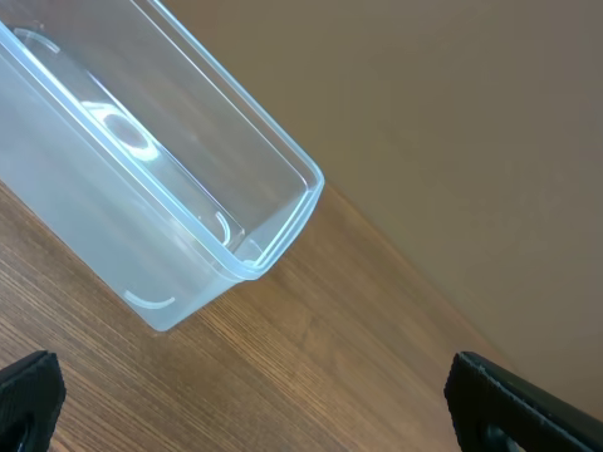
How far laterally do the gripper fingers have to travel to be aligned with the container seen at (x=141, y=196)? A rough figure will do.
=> Maybe 6 cm left.
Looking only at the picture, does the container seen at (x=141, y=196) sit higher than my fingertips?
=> Yes.
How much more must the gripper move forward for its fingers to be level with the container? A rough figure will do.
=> 13 cm or so.
